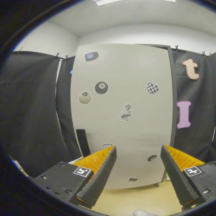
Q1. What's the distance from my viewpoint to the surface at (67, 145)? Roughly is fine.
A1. 1019 millimetres

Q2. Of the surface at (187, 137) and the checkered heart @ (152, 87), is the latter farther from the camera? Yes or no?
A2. no

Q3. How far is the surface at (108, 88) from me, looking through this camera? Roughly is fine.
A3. 312 millimetres

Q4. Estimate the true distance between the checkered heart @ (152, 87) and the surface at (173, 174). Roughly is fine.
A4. 302 millimetres

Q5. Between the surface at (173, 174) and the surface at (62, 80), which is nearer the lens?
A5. the surface at (173, 174)

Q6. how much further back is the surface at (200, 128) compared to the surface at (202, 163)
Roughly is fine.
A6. 578 millimetres

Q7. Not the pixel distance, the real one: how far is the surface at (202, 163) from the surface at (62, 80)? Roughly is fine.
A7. 1272 millimetres

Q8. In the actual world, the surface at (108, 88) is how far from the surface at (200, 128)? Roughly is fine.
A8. 1034 millimetres

